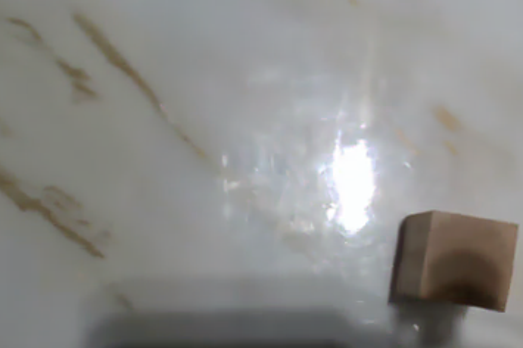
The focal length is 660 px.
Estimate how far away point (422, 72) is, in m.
0.251
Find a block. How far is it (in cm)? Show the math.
Location: (455, 246)
Endpoints: (399, 252), (512, 266)
Apparent size = sqrt((512 - 399)**2 + (266 - 252)**2) = 114 px
Real size ~ 3.9 cm
Distance = focal length * real size / apparent size = 660 * 3.9 / 114 = 22.6 cm
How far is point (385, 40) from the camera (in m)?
0.251
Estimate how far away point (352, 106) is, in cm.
25.0
